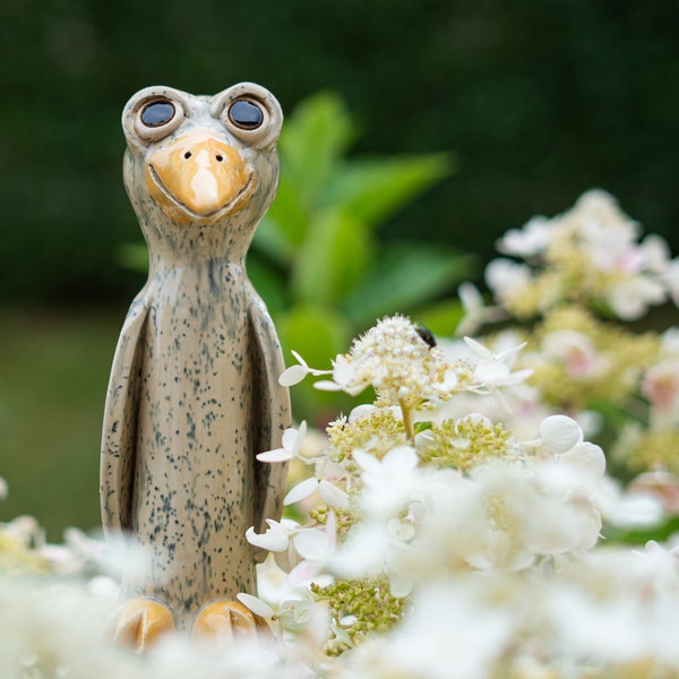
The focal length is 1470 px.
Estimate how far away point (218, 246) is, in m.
0.666
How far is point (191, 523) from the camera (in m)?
0.660
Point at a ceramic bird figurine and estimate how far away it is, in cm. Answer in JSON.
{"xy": [196, 363], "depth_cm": 66.3}
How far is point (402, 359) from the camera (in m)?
0.588
